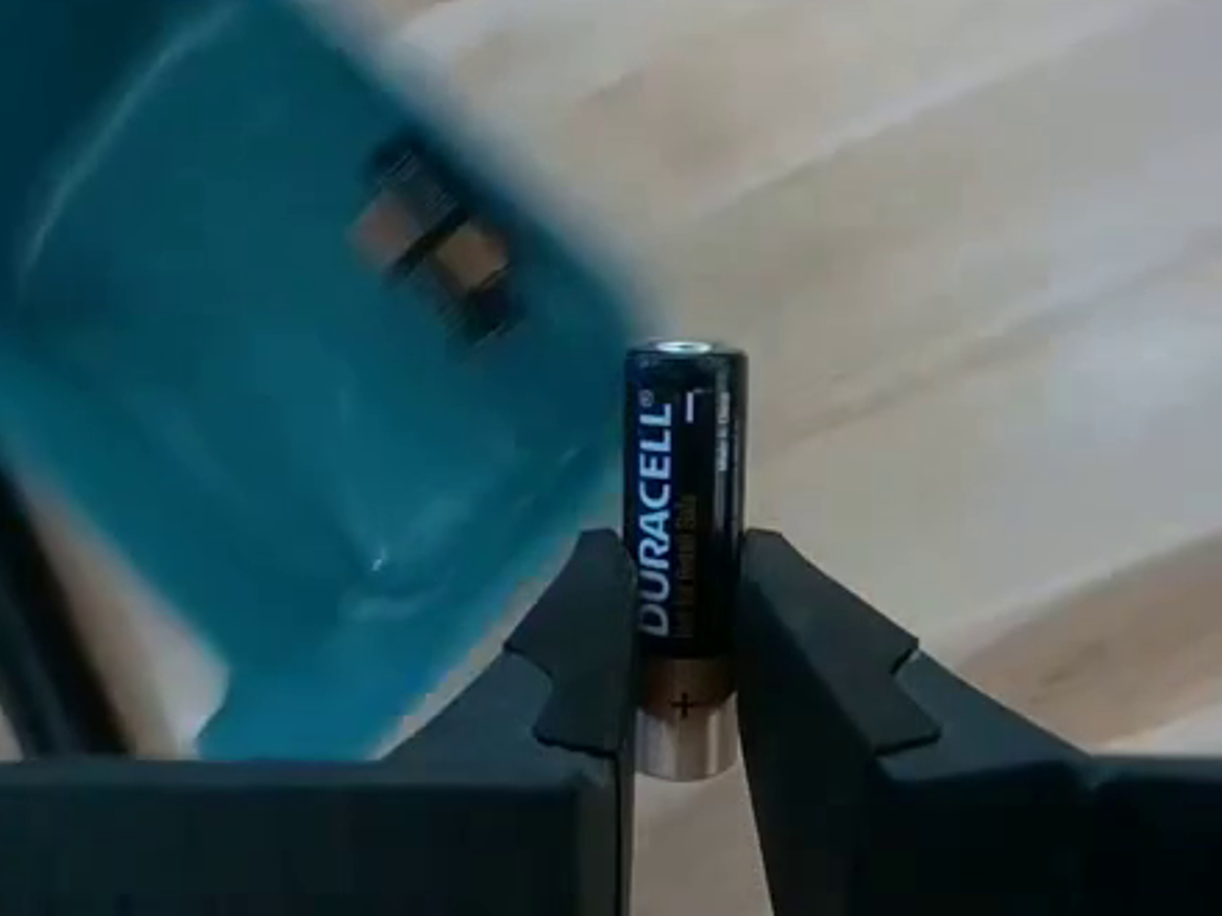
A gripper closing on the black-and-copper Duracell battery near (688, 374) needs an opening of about 11 mm.
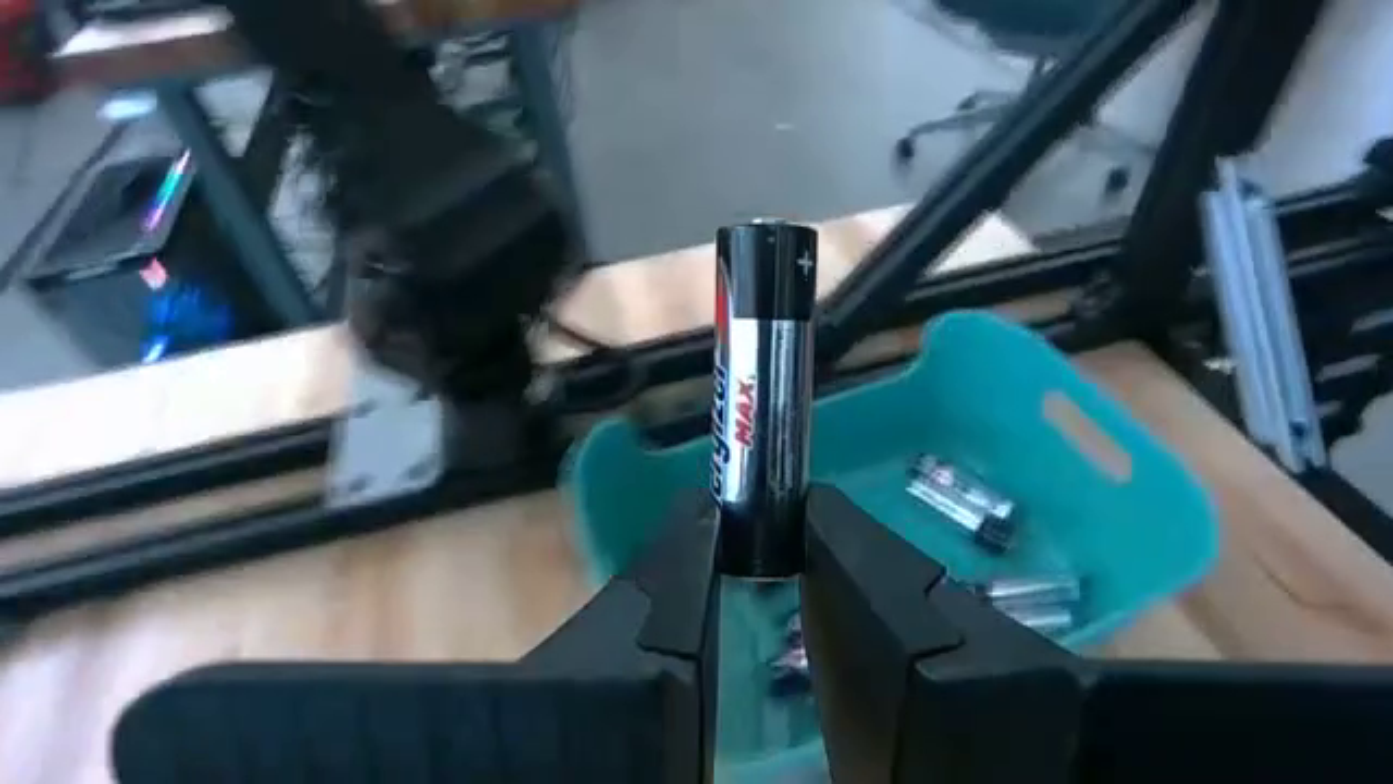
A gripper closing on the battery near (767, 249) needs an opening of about 14 mm.
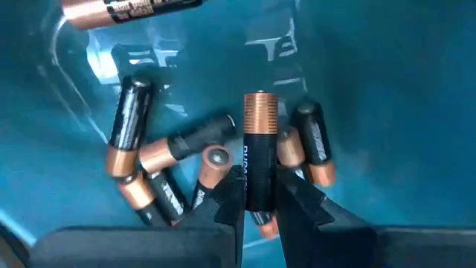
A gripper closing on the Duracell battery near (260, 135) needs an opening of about 13 mm.
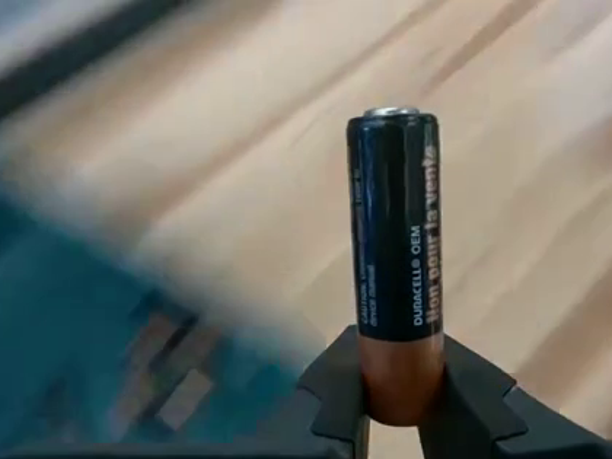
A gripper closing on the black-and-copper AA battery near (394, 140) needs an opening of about 14 mm.
